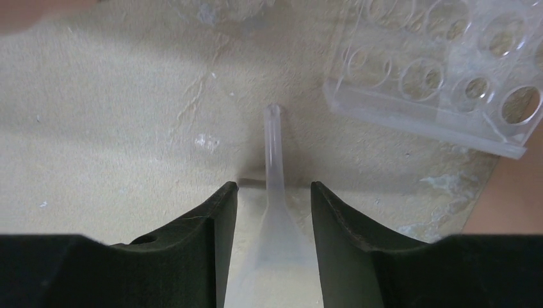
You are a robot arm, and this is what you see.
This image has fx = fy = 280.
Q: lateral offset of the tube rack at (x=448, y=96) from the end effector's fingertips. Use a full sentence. In the left-right direction, the tube rack at (x=448, y=96) is displaced from the claw by 8 centimetres right.
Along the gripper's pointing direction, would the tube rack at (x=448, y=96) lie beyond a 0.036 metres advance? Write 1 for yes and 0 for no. 0
